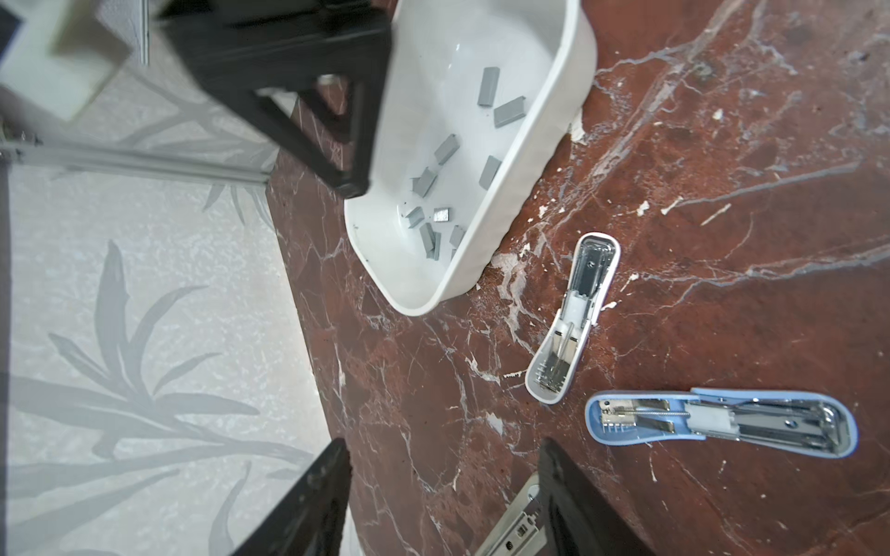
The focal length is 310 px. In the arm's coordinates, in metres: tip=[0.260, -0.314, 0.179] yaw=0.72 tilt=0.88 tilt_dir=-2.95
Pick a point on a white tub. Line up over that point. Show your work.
White tub: at (533, 37)
Where the gripper would land: (620, 345)
Error right in the picture ≈ -0.063 m
Error up in the picture ≈ 0.209 m
Picture right, in the arm's axes = (cos(yaw), sin(yaw)) = (cos(0.72), sin(0.72)) = (0.752, 0.659)
Picture up, in the arm's axes = (-sin(yaw), cos(yaw)) = (-0.659, 0.752)
Move = error right × picture right + error up × picture up = -0.063 × (0.752, 0.659) + 0.209 × (-0.659, 0.752) = (-0.185, 0.116) m
New position = tip + move = (0.260, -0.314) + (-0.185, 0.116) = (0.075, -0.198) m
Distance to move = √((-0.185)² + 0.116²) = 0.218 m
Lined up before moving (within 0.02 m)? 0.218 ≥ 0.02, so no
